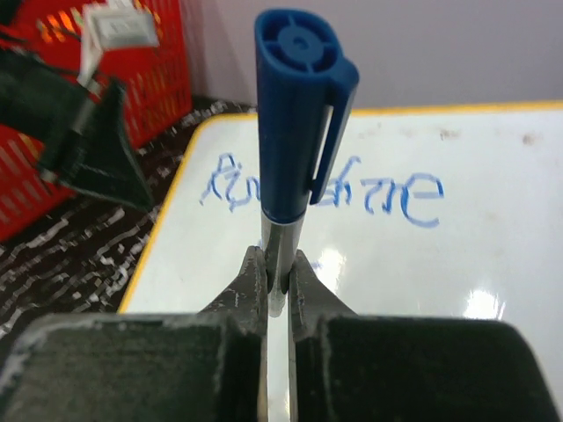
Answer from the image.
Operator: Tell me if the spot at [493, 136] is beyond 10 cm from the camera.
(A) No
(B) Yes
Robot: B
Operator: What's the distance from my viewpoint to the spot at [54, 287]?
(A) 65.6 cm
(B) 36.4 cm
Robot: B
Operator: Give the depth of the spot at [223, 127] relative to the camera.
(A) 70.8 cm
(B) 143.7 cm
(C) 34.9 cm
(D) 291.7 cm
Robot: C
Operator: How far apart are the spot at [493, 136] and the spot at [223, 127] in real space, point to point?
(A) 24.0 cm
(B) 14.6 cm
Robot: A
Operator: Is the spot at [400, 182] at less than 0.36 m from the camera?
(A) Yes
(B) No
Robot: A
